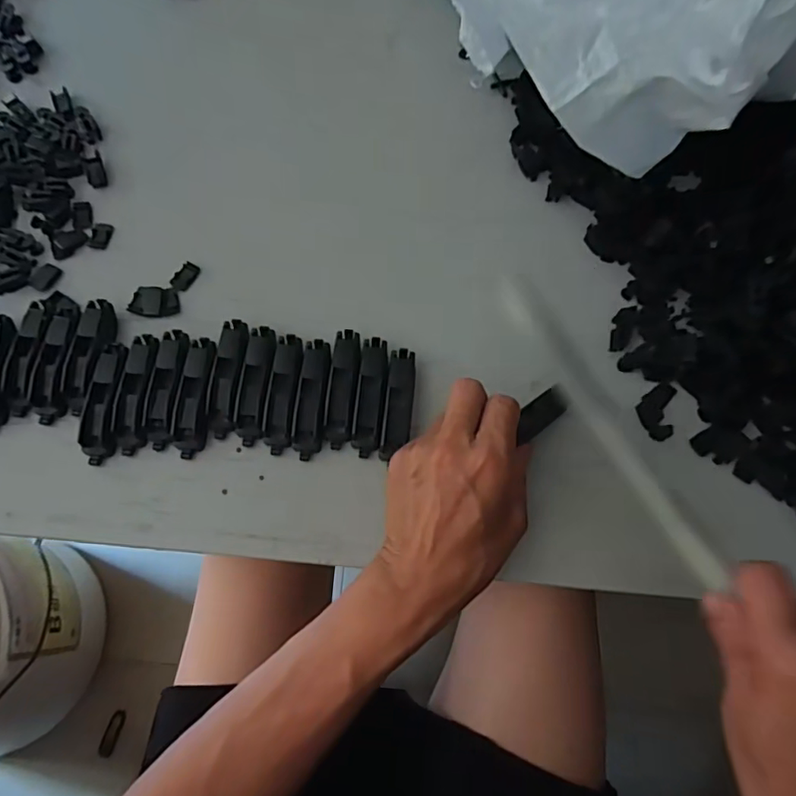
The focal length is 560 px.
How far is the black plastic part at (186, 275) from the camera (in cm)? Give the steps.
Edge pixels: (196, 264), (173, 290)
Actual span ≈ 2.3 cm
Span in the image = √((196 − 173)² + (290 − 264)²) = 35 px
Distance from the camera = focal length × actual span ÷ span in the image = 560 × 2.3 ÷ 35 = 36.8 cm
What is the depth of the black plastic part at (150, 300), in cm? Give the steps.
Edge pixels: (127, 307), (180, 306)
Actual span ≈ 3.5 cm
Span in the image = √((180 − 127)² + (307 − 306)²) = 53 px
Distance from the camera = focal length × actual span ÷ span in the image = 560 × 3.5 ÷ 53 = 37.0 cm
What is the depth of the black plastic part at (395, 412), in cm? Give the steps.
Edge pixels: (400, 348), (386, 462)
Actual span ≈ 7.2 cm
Span in the image = √((400 − 386)² + (462 − 348)²) = 115 px
Distance from the camera = focal length × actual span ÷ span in the image = 560 × 7.2 ÷ 115 = 35.1 cm
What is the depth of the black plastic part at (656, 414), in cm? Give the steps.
Edge pixels: (660, 382), (660, 442)
Actual span ≈ 3.8 cm
Span in the image = 442 − 382 = 60 px
Distance from the camera = focal length × actual span ÷ span in the image = 560 × 3.8 ÷ 60 = 35.5 cm
